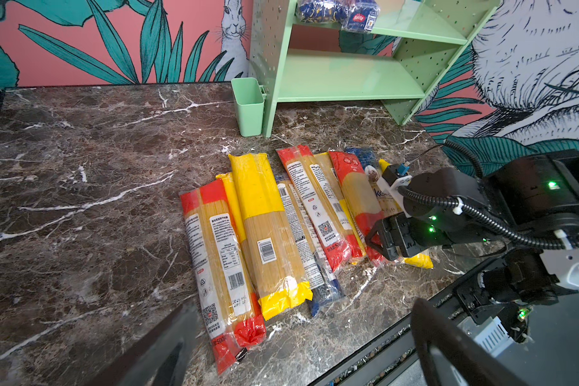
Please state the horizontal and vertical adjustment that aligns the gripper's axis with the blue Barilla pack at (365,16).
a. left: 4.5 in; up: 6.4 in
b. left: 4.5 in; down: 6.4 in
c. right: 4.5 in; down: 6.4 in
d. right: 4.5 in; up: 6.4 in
d
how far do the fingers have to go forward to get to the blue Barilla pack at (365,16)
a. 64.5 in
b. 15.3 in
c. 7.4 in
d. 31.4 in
b
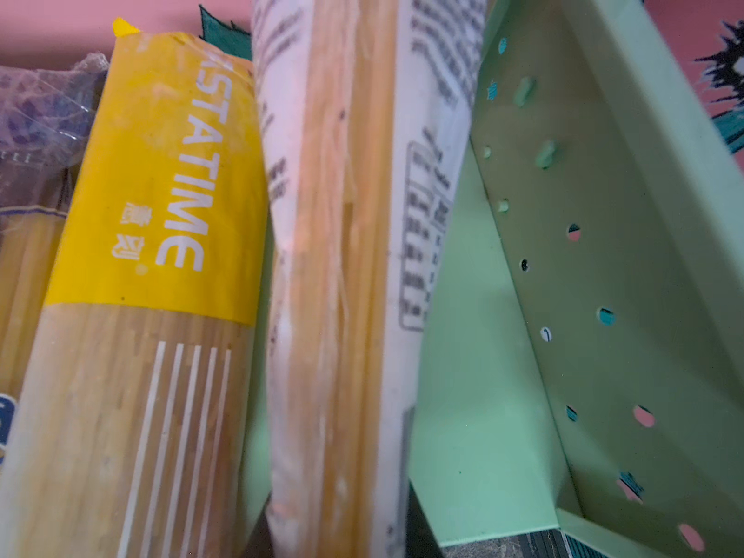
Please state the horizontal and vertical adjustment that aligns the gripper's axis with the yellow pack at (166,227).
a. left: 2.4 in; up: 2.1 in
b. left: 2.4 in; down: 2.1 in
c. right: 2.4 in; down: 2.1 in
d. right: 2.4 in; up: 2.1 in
a
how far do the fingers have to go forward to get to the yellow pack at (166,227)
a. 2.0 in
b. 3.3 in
a
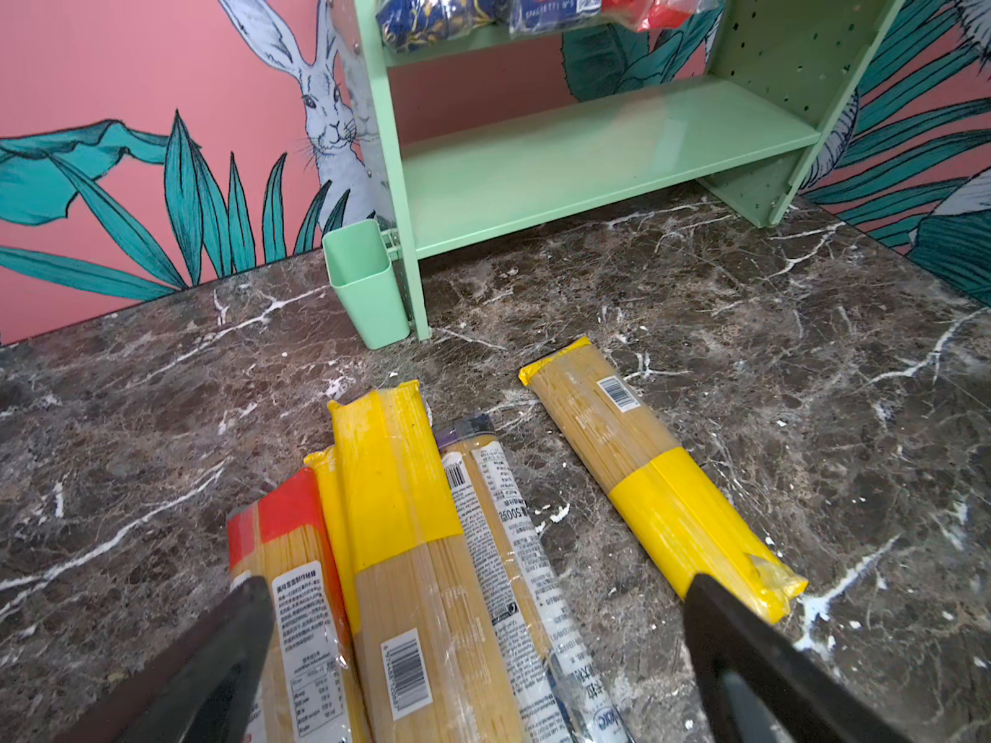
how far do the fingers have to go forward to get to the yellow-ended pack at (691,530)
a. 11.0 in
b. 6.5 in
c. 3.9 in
b
